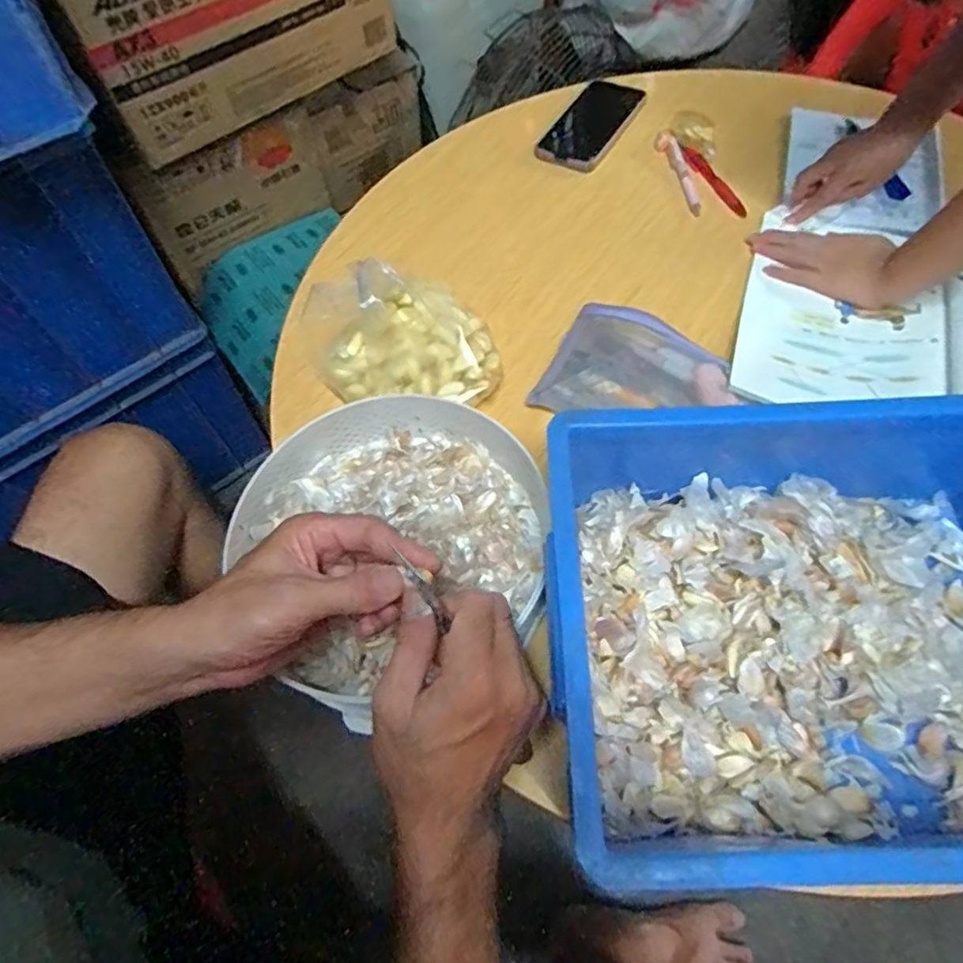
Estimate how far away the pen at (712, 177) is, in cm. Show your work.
Opposite edges: (678, 143), (747, 215)
True size across the view ~ 10.8 cm
Size in pixels = sqrt((747 - 678)**2 + (215 - 143)**2) = 100 px
Focal length ~ 620 px
Depth = focal length * true size / size in pixels = 620 * 10.8 / 100 = 67.0 cm
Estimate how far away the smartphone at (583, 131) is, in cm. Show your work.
Opposite edges: (624, 85), (556, 165)
True size across the view ~ 12.6 cm
Size in pixels = sqrt((624 - 556)**2 + (165 - 85)**2) = 105 px
Depth = focal length * true size / size in pixels = 620 * 12.6 / 105 = 74.4 cm
